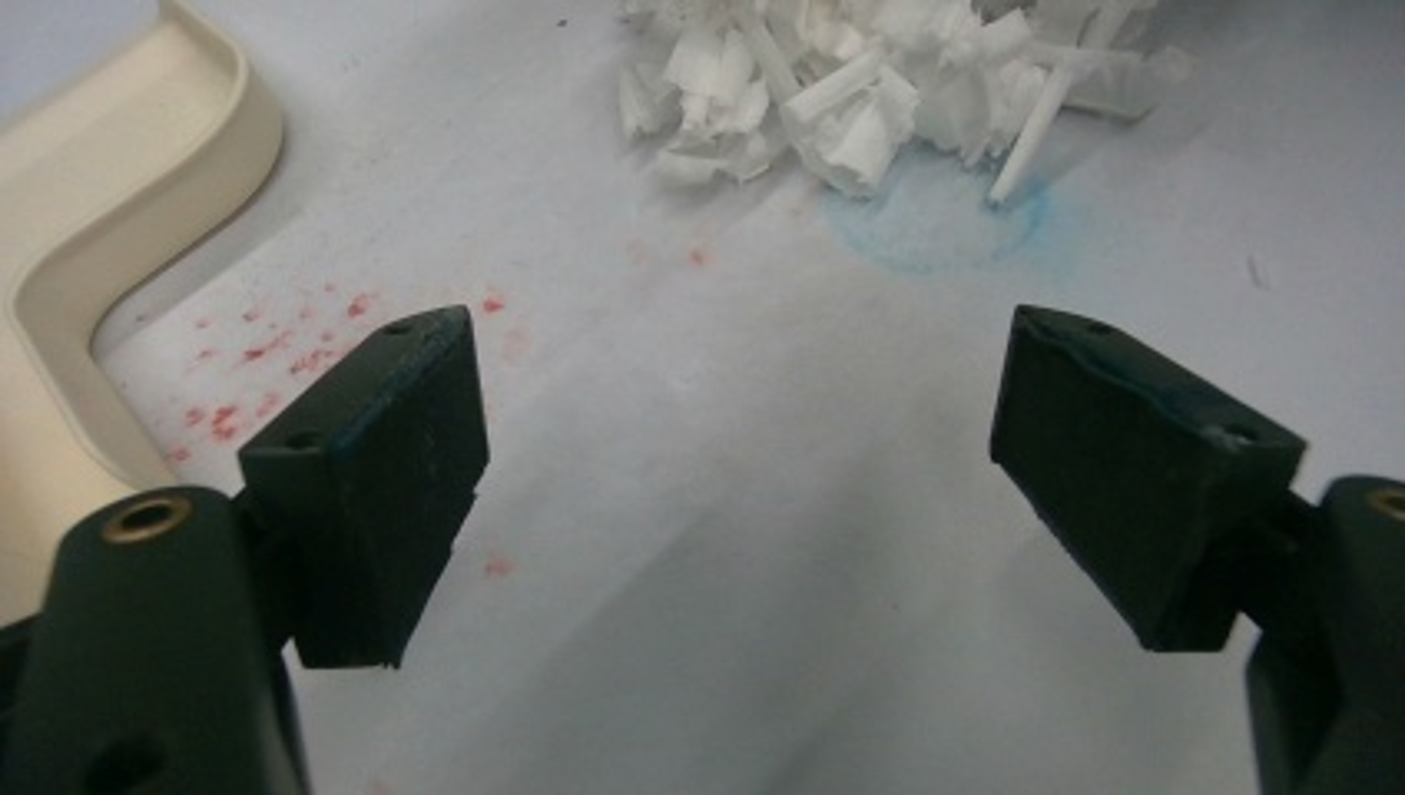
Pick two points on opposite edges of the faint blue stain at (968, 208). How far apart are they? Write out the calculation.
True size ≈ 4.6 cm
Opposite edges: (826, 212), (1052, 206)
Size in the image = √((1052 − 826)² + (212 − 206)²) = 226 px
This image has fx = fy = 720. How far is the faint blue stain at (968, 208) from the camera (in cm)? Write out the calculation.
Distance = focal length × true size ÷ size in the image = 720 × 4.6 ÷ 226 = 14.7 cm
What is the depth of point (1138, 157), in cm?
15.1
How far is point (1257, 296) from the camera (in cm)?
13.2
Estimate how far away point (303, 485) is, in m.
0.070
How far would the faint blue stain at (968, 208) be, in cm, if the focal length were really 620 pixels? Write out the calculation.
Distance = focal length × true size ÷ size in the image = 620 × 4.6 ÷ 226 = 12.6 cm
